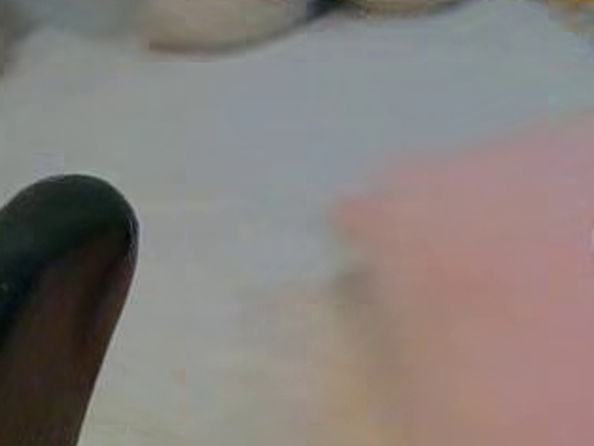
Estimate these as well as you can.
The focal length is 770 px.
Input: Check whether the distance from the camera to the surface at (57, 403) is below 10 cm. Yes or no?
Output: Yes.
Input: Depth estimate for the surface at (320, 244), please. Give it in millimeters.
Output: 599 mm.
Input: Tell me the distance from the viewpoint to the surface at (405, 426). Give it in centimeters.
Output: 42.7 cm.
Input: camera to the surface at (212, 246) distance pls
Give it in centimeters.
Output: 62.1 cm.
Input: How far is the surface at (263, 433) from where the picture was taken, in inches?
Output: 17.2 in.
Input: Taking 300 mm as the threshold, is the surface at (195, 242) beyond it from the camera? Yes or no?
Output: Yes.
